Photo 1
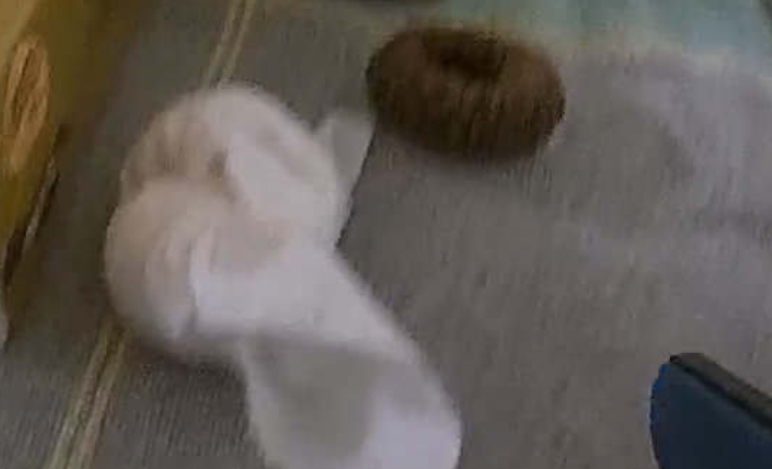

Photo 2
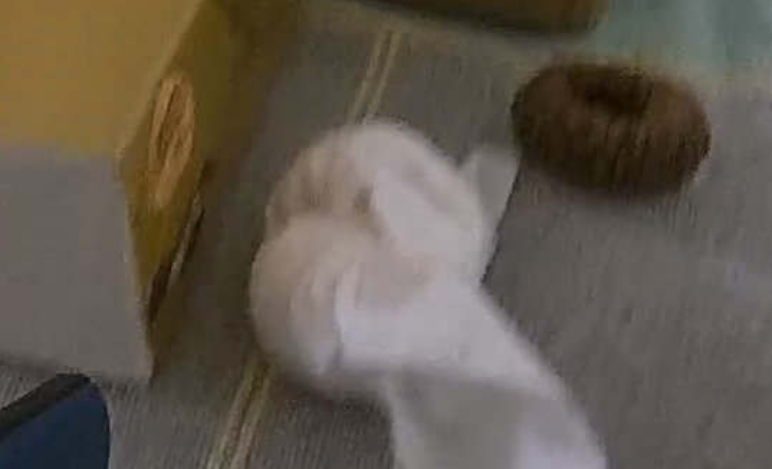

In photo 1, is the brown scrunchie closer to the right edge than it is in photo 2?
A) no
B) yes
A
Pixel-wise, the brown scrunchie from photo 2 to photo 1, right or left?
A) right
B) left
B
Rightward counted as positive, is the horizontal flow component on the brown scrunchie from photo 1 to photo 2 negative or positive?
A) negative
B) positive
B
